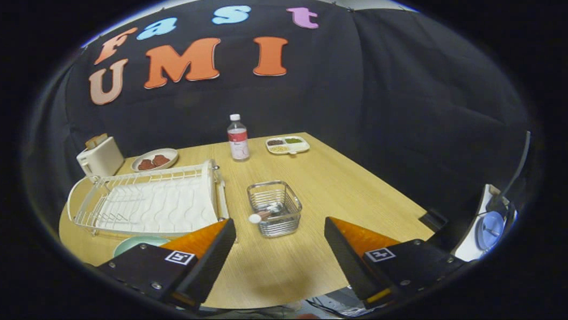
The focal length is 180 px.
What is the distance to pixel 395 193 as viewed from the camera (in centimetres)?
37.4

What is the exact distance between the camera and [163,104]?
23.07 inches

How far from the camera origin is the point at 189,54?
1.679 ft

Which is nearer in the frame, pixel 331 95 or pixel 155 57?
pixel 155 57

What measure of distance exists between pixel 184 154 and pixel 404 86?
95.1cm

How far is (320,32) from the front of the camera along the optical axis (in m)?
0.609

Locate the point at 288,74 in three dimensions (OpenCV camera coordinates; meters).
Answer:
(0.026, -0.434, 0.699)

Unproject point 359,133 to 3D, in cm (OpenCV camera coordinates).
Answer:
(42.7, -16.8, 92.2)

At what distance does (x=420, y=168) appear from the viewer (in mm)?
604

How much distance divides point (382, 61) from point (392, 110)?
0.268m

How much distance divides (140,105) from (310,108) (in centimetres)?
80.1

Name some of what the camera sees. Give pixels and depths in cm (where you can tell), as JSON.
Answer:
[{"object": "white divided tray", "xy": [288, 145], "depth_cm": 63.6}, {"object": "wire basket", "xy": [274, 208]}, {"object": "pale green plate", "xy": [128, 247]}, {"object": "white toaster", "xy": [100, 157]}, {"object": "clear bottle", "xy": [238, 138]}, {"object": "shallow dish", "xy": [155, 159], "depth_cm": 52.2}]

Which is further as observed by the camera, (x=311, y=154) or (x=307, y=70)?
(x=307, y=70)

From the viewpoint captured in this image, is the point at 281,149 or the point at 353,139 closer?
the point at 281,149

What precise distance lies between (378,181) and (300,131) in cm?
53.2

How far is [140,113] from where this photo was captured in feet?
1.832

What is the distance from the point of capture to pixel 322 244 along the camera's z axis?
264 mm

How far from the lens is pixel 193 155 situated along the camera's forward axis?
0.597 m
